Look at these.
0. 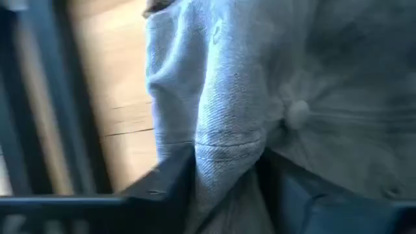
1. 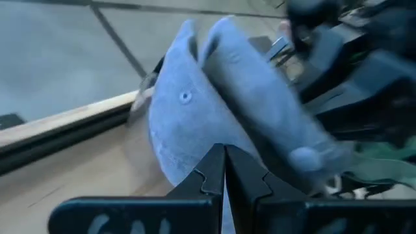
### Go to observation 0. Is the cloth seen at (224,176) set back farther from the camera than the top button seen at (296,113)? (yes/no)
no

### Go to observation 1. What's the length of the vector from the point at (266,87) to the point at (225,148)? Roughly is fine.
The direct distance between the point at (266,87) and the point at (225,148) works out to 42 mm.

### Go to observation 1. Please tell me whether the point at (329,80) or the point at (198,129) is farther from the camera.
Comparing the point at (329,80) with the point at (198,129), the object at greater depth is the point at (329,80).

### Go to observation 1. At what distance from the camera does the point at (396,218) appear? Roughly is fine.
The point at (396,218) sits 36 mm from the camera.

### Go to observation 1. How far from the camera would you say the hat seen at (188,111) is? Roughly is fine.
The distance from the camera to the hat seen at (188,111) is 110 mm.

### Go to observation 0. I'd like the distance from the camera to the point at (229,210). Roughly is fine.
Along the camera's viewing axis, the point at (229,210) is 95 mm out.

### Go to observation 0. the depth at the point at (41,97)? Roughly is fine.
The distance from the camera to the point at (41,97) is 184 mm.

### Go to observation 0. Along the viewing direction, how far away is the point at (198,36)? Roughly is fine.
The z-distance from the camera to the point at (198,36) is 105 mm.

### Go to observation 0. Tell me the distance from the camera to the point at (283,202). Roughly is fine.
The range from the camera to the point at (283,202) is 76 mm.

